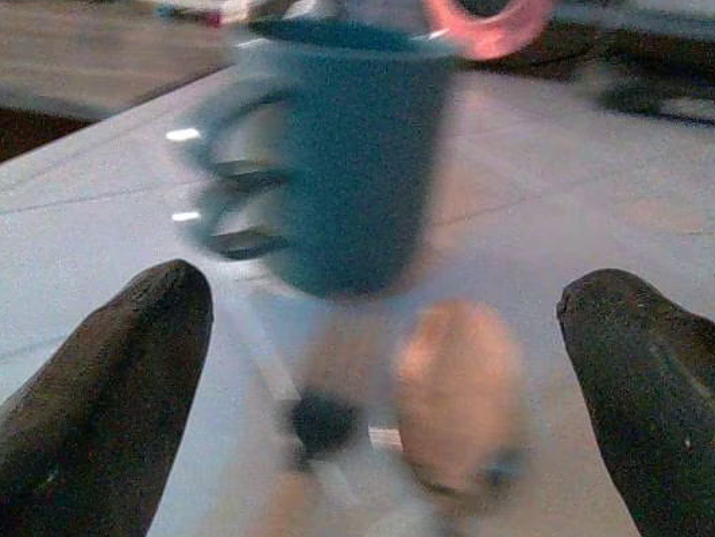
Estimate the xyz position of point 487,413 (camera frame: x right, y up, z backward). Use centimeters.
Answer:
(3.5, -3.9, -14.9)

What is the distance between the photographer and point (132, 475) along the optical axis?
69mm

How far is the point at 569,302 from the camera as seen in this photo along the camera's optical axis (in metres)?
0.100

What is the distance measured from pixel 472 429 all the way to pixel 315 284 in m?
0.081

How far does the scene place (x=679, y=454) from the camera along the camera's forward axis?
0.068 metres

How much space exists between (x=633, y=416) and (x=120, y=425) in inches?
2.70

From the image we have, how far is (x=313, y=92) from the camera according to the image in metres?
0.162

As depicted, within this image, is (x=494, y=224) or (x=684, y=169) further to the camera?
(x=684, y=169)

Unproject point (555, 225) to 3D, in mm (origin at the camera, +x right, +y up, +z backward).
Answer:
(106, 23, -294)

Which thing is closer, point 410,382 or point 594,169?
point 410,382

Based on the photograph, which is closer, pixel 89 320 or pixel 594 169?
pixel 89 320

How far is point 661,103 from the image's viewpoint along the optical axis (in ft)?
1.700

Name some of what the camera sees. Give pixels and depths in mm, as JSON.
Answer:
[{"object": "table", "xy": [37, 270], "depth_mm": 210}]

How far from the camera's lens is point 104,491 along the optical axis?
0.062m

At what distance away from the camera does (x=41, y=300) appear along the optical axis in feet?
0.637

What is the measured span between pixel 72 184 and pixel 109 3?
0.700m

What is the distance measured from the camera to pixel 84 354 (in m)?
0.067

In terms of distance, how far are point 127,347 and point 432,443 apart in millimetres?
97
